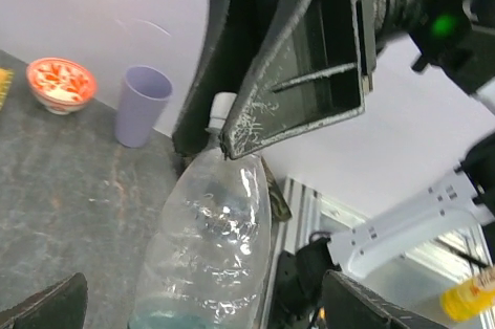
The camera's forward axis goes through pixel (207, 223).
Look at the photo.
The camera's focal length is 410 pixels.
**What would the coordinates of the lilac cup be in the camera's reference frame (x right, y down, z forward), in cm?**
(-11.0, -19.8, 67.5)

